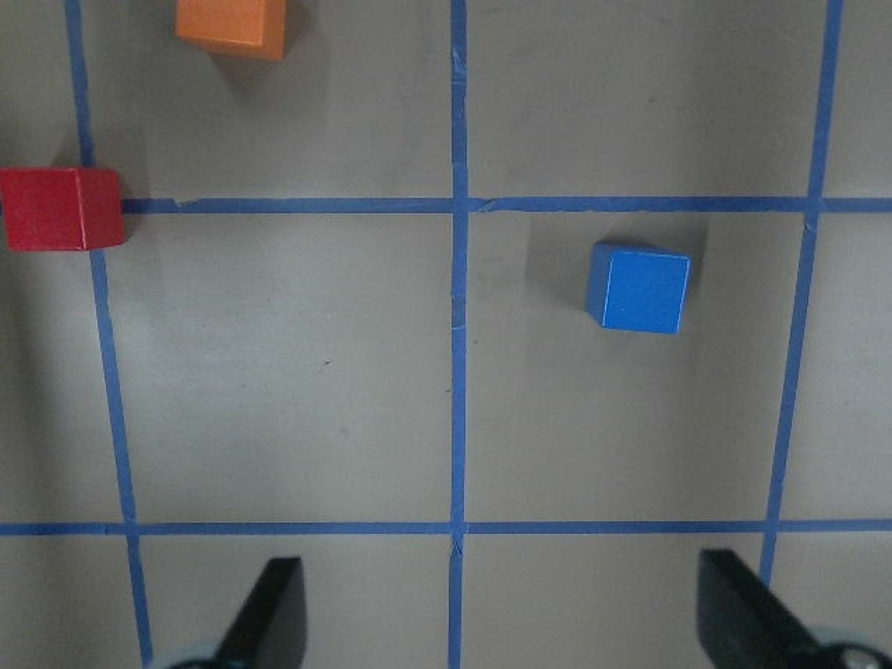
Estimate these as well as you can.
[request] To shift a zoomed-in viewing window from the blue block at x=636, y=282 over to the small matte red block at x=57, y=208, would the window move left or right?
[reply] Left
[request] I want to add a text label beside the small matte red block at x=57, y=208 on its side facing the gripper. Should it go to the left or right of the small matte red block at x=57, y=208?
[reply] Right
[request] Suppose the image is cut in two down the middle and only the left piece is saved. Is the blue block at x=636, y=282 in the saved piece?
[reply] No
